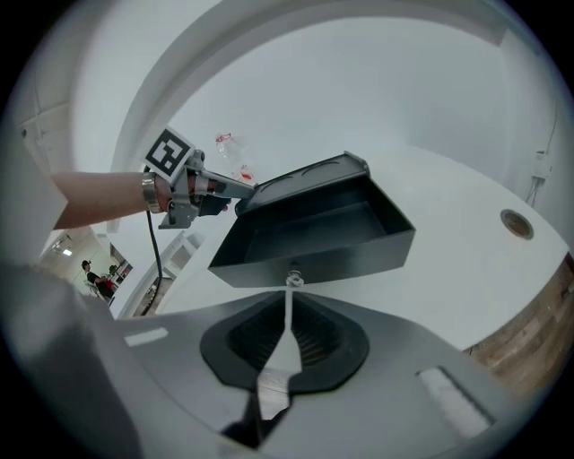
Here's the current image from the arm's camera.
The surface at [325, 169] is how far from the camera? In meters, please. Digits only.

0.246

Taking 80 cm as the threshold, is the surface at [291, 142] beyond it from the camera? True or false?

False.

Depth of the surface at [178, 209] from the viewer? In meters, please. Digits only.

0.178

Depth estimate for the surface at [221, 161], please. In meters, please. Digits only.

0.502

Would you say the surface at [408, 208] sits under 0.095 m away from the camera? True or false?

False.

